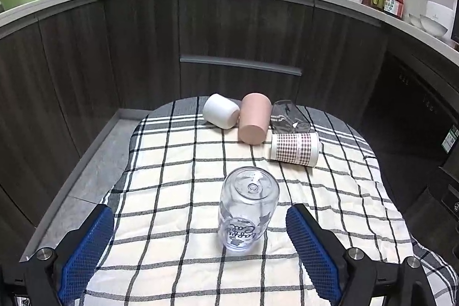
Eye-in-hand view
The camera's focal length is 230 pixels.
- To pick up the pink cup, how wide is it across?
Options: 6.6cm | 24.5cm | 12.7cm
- 6.6cm
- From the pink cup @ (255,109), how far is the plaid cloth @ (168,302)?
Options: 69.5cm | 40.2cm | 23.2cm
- 40.2cm
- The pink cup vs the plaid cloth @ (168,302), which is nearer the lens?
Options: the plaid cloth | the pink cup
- the plaid cloth
